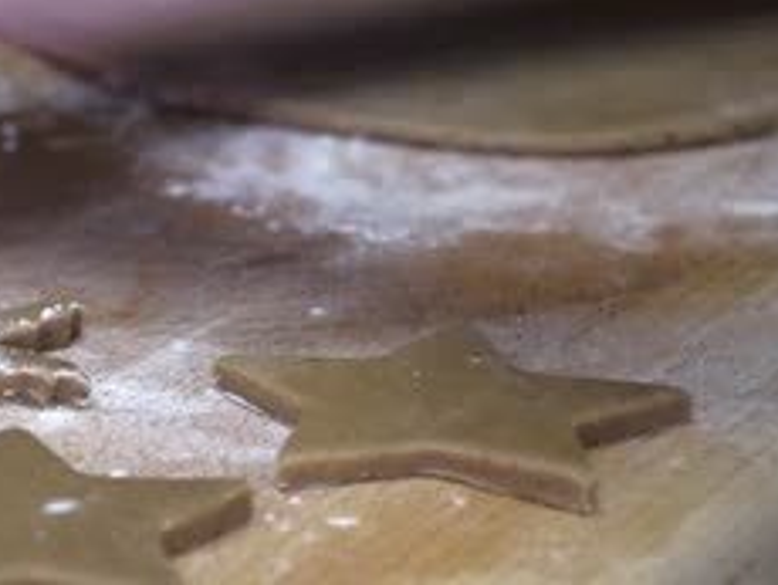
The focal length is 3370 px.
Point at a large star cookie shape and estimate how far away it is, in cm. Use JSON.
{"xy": [448, 417], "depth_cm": 56.2}
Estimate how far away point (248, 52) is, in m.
0.81
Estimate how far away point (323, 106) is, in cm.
76.3
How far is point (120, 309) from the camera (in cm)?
63.7
